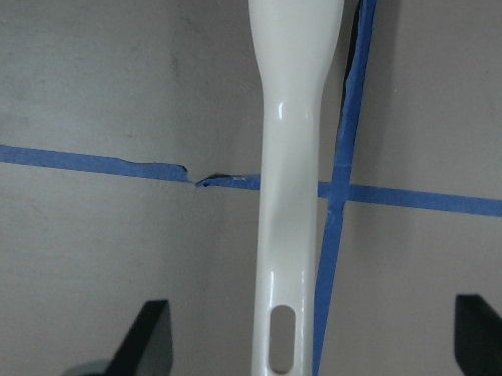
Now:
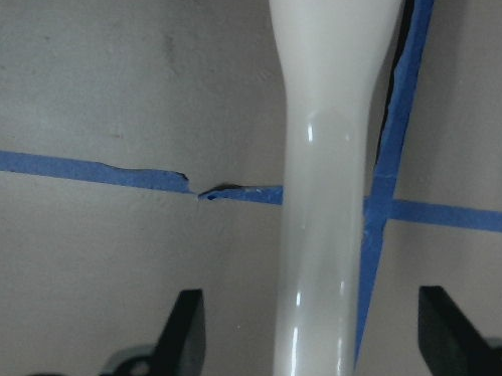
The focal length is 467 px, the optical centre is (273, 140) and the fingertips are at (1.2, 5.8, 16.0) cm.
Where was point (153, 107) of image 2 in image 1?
[161, 112]
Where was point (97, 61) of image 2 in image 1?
[118, 77]
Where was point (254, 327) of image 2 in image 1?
[239, 297]
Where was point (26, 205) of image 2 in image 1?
[53, 195]
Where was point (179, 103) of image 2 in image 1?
[181, 108]
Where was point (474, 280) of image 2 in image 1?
[417, 253]
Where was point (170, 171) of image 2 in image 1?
[173, 164]
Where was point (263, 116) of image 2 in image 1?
[247, 118]
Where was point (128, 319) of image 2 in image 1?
[133, 294]
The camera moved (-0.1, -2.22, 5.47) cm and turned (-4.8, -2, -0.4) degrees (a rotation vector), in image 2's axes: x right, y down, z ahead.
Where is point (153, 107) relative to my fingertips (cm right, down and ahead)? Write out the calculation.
Match in image 1: (161, 112)
Lens distortion: small
With the camera's turn undone = (161, 112) rotated by (4.8, 2, 0.4) degrees = (178, 72)
Shift in y = 72 - 107 = -35 px
Pixels from centre = 72 - 140 = -68 px
Depth = (focal length * move down - pixels from centre * move ahead) / shift = (467 * (-2.22) - (-68) * 5.47) / (-35) = (-1036.74 - (-371.96)) / (-35) = -664.78 / (-35) = 19.0 cm
Right of the camera = (x - centre x) * depth / focal length = (153 - 273) * 19.0 / 467 = -4.9 cm
Down from the camera = (y - centre y) * depth / focal length = (107 - 140) * 19.0 / 467 = -1.3 cm
Offset = (right, down, depth) - fingertips = (-4.9, -1.3, 19.0) - (1.2, 5.8, 16.0) = (-6.1, -7.1, 3.0) cm
Is that point where the fingertips would close? no
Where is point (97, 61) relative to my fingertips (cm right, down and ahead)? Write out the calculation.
Match in image 1: (118, 77)
Lens distortion: small
With the camera's turn undone = (118, 77) rotated by (4.8, 2, 0.4) degrees = (134, 36)
Shift in x = 134 - 97 = 37 px
Pixels from centre = 134 - 273 = -139 px
Depth = (focal length * move right - pixels from centre * move ahead) / shift = (467 * (-0.1) - (-139) * 5.47) / 37 = (-46.7 - (-760.33)) / 37 = 713.63 / 37 = 19.3 cm
Right of the camera = (x - centre x) * depth / focal length = (97 - 273) * 19.3 / 467 = -7.3 cm
Down from the camera = (y - centre y) * depth / focal length = (61 - 140) * 19.3 / 467 = -3.3 cm
Offset = (right, down, depth) - fingertips = (-7.3, -3.3, 19.3) - (1.2, 5.8, 16.0) = (-8.5, -9.1, 3.3) cm
Is that point where the fingertips would close? no
